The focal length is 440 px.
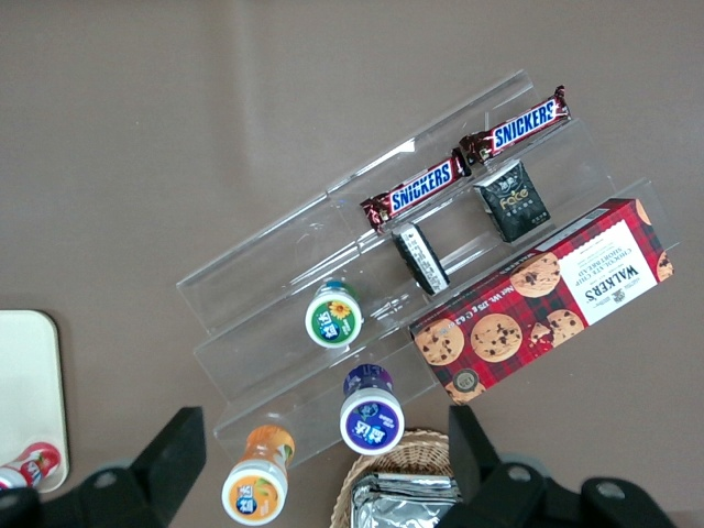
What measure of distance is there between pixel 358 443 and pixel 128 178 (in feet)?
1.45

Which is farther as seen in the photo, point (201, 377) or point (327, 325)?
point (201, 377)

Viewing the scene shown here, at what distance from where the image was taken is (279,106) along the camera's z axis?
1.844 ft

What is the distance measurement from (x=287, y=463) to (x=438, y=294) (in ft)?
0.77

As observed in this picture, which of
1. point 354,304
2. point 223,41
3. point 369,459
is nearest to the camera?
point 354,304

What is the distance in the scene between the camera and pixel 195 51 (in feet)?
1.81

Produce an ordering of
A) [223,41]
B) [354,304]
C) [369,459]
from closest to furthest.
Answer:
[354,304] → [223,41] → [369,459]

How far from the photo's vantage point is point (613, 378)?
2.002ft

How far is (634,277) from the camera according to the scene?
40.6 centimetres

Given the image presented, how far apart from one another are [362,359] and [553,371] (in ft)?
0.90

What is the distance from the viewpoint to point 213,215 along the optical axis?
0.57 m

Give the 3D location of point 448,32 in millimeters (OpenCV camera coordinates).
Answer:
(112, -287, 551)

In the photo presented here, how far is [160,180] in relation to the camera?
1.863 feet

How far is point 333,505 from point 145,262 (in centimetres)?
42.7

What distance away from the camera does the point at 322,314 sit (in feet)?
1.30

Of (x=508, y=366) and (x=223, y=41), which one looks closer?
(x=508, y=366)

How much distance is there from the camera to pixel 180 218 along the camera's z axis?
1.884 feet

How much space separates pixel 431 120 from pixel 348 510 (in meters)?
0.53

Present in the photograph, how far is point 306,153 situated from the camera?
0.57 meters

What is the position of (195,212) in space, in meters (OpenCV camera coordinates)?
(-0.215, -0.063, 0.574)

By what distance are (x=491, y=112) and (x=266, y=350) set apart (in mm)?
430

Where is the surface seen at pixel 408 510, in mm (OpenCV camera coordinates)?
(62, 311, 544)

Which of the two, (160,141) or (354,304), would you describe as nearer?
(354,304)
